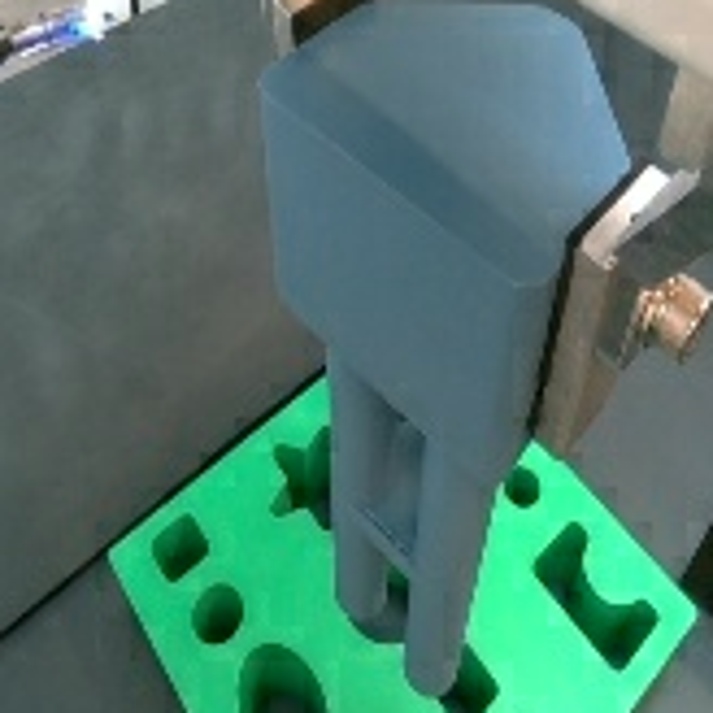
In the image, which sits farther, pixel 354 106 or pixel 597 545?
pixel 597 545

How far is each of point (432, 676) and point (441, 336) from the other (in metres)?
0.11

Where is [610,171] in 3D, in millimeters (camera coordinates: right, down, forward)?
(49, -26, 129)

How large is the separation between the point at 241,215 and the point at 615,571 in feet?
0.95

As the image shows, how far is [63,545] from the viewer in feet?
1.37

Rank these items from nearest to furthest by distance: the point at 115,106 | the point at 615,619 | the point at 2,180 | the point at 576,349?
the point at 576,349 < the point at 615,619 < the point at 2,180 < the point at 115,106

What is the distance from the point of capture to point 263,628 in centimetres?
35.3

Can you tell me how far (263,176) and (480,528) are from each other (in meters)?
0.34

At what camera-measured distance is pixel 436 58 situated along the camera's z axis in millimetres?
144

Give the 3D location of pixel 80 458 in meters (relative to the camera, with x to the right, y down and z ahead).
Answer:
(-0.167, 0.047, 0.420)

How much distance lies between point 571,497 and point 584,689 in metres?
0.09

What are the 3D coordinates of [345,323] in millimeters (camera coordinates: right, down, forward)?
(-2, -5, 153)

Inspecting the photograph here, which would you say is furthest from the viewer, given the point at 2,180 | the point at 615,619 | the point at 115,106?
the point at 115,106

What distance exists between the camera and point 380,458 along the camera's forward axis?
0.620ft

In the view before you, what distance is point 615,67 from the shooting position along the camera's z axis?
64.6 cm

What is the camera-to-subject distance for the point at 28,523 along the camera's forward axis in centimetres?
40.7

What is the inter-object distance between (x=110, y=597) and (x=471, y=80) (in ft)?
1.18

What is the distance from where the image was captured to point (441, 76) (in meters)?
0.14

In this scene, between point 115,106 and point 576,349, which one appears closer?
point 576,349

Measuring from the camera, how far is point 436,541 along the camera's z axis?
17.2 centimetres

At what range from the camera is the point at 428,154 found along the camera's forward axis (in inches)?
5.09

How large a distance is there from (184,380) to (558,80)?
0.35 meters

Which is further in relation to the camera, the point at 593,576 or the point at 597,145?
the point at 593,576
